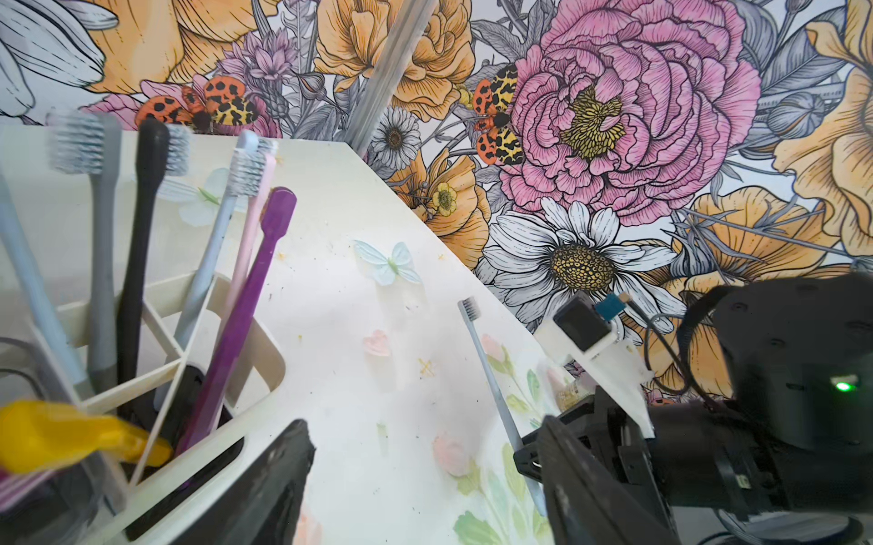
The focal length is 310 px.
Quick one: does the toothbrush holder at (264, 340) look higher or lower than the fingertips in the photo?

higher

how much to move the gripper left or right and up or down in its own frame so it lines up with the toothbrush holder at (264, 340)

left: 89 mm, down: 24 mm

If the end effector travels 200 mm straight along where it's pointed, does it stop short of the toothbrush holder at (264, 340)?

nope

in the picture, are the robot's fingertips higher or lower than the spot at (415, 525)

higher

